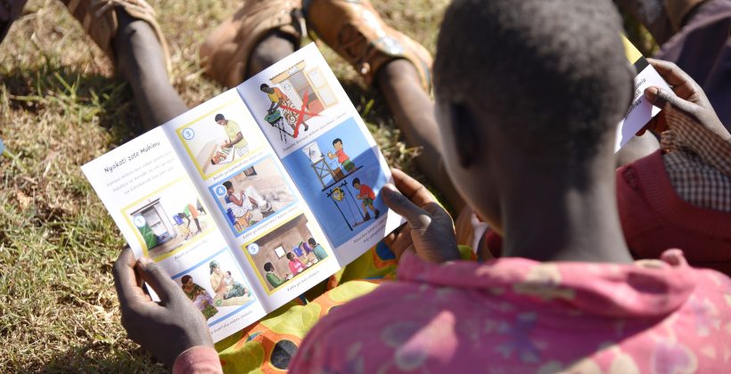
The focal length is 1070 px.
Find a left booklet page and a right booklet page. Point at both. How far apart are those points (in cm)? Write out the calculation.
Left booklet page: at (175, 227), depth ≈ 98.2 cm
Right booklet page: at (322, 154), depth ≈ 102.7 cm
Gap in the image plane ≈ 15.0 cm
Depth gap = 102.7 - 98.2 = 4.5 cm
Total distance = √(gap in the image plane² + depth gap²) = √(15.0² + 4.5²) = 15.7 cm
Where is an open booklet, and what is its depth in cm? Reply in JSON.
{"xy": [250, 191], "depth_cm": 100.9}
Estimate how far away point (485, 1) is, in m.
0.741
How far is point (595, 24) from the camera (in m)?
0.733
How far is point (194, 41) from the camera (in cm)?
133.1
